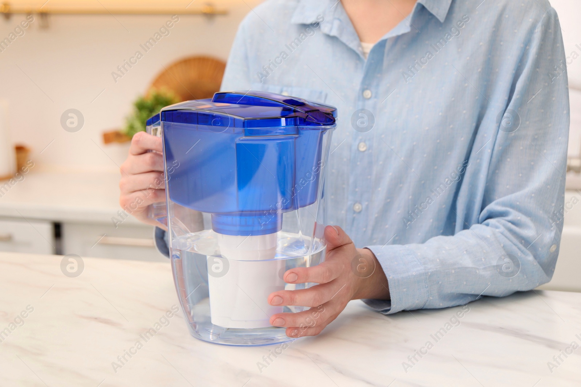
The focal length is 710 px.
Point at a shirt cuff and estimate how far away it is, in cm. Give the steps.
Position in the image: (401, 279)
Edges: (395, 245), (405, 310)
Span in pixels = √((405 − 395)² + (310 − 245)²) = 66 px
Real span ≈ 7.5 cm
Depth = focal length × real span / span in pixels = 710 × 7.5 / 66 = 80.7 cm
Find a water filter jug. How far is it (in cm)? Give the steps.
Position in the image: (243, 206)
Edges: (229, 344), (254, 91)
Span in pixels = √((254 − 229)² + (344 − 91)²) = 254 px
Real span ≈ 24.8 cm
Depth = focal length × real span / span in pixels = 710 × 24.8 / 254 = 69.3 cm
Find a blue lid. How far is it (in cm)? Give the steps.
Position in the image: (251, 112)
Edges: (150, 119), (334, 114)
Span in pixels = √((334 − 150)² + (119 − 114)²) = 184 px
Real span ≈ 17.7 cm
Depth = focal length × real span / span in pixels = 710 × 17.7 / 184 = 68.3 cm
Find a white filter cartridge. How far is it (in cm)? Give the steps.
Position in the image: (244, 281)
Edges: (236, 327), (252, 235)
Span in pixels = √((252 − 236)² + (327 − 235)²) = 93 px
Real span ≈ 9.1 cm
Depth = focal length × real span / span in pixels = 710 × 9.1 / 93 = 69.5 cm
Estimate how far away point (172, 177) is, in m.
0.70
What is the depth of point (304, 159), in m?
0.69
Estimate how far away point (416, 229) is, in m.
1.05
